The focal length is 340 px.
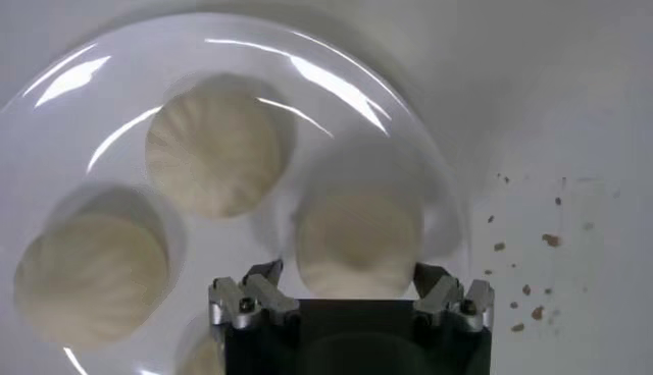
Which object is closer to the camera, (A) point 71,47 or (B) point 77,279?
(B) point 77,279

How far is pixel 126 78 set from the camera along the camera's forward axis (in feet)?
0.671

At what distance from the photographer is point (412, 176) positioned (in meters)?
0.224

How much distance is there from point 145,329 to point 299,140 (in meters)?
0.168

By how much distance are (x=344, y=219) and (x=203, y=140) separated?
0.103 metres

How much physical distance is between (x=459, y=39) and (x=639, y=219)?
19.4 centimetres

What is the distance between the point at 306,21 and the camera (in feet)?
0.744

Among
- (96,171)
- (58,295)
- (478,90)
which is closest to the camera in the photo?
(58,295)

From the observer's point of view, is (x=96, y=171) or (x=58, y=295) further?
(x=96, y=171)

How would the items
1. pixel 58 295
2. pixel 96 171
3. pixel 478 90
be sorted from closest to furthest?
pixel 58 295
pixel 96 171
pixel 478 90

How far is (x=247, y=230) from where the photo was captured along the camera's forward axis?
9.00 inches

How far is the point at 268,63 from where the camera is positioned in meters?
0.209

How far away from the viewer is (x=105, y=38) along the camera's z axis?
7.70 inches

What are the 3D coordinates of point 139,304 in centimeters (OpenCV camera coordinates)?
(-11.8, 7.1, 20.5)

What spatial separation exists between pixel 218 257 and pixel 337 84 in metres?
0.140

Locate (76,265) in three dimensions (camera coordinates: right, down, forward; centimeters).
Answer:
(-14.8, 4.4, 19.2)

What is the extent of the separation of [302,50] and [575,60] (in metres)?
0.201

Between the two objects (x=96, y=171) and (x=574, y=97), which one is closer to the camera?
(x=96, y=171)

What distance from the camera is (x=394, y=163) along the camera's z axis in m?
0.224

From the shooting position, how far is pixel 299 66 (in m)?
0.209

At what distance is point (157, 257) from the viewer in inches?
8.54

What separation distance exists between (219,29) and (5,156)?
0.491ft

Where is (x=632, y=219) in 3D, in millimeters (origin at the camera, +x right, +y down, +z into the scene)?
(230, 23, 252)
